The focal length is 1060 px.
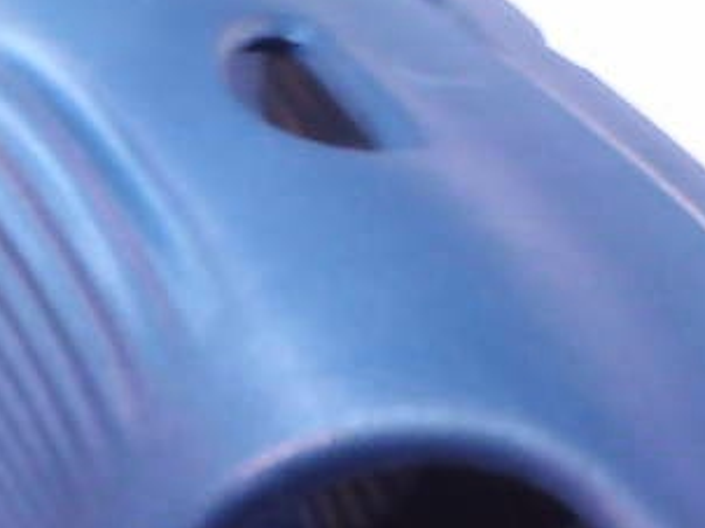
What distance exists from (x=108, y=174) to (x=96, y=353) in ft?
0.057

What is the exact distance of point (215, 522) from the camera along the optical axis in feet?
0.282

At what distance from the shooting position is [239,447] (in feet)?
0.280

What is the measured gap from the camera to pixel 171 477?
0.089 m

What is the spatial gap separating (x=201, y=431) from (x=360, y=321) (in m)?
0.016

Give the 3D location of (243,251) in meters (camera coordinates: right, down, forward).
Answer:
(-0.010, -0.001, 0.095)

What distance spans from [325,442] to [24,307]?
3.7cm

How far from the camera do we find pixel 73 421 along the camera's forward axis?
9.8cm

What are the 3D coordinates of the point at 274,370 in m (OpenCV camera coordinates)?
(-0.006, 0.009, 0.087)

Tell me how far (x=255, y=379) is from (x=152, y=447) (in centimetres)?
1.2

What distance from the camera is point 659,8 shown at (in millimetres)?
404

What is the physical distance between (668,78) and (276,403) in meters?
0.330

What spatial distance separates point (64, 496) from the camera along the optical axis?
9.9cm

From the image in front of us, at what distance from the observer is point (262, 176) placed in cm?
10.1

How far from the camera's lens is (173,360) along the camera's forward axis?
92 millimetres

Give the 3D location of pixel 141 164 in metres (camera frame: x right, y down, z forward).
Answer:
(-0.020, -0.010, 0.100)

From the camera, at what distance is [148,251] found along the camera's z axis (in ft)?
0.318

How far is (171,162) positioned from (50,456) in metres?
0.031
